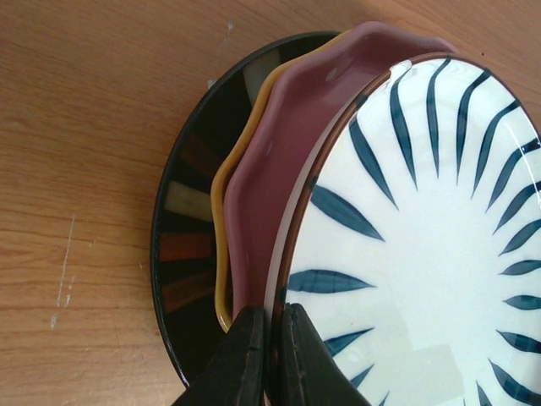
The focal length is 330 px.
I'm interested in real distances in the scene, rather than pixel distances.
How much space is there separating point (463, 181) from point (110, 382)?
0.618 feet

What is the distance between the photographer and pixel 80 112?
13.7cm

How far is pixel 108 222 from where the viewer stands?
14.3 cm

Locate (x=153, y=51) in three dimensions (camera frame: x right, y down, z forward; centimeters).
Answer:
(-5.3, -7.1, 15.2)

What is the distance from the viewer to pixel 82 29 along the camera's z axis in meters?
0.14

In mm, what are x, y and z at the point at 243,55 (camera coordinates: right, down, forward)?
(-13, -79, 175)

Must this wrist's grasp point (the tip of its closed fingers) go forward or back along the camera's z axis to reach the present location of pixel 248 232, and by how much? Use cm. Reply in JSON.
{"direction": "forward", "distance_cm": 2.9}

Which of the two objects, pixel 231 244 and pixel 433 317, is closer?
pixel 231 244

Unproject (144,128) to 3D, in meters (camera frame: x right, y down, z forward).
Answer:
(-0.056, -0.035, 0.150)

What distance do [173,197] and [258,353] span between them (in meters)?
0.08

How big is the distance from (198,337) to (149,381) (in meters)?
0.04

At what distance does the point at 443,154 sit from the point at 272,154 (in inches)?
3.25

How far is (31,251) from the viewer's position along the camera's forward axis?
0.13m

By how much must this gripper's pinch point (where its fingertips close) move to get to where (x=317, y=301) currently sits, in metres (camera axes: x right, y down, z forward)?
(0.016, -0.001, 0.019)

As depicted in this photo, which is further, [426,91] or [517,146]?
[517,146]

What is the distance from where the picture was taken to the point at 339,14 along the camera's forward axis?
207 mm

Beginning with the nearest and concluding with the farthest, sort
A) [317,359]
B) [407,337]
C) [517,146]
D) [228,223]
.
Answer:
[317,359] < [228,223] < [407,337] < [517,146]

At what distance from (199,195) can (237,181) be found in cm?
2.8

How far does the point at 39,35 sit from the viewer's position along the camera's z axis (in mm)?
130

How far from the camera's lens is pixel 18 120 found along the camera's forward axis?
127 mm

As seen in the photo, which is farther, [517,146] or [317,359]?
[517,146]

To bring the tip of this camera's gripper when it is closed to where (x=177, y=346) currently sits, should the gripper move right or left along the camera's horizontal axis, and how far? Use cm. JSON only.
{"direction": "left", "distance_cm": 3.8}

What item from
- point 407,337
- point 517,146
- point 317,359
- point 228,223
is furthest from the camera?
point 517,146

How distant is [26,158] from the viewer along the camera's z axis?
128 millimetres

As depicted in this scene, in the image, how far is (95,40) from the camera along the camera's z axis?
14.0 cm

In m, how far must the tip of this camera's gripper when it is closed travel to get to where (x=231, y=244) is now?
0.04
